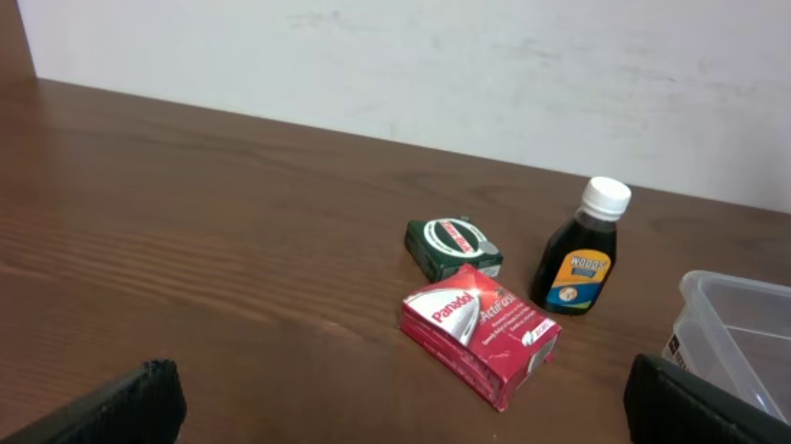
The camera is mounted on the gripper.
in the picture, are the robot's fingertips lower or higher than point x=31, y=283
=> Lower.
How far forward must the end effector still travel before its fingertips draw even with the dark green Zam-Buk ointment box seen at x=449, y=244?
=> 27 centimetres.
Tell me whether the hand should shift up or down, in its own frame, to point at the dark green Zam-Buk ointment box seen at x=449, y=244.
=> Down.
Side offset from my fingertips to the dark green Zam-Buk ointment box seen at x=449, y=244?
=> 5 centimetres right.
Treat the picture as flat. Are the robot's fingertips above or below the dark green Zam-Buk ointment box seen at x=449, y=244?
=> Below.
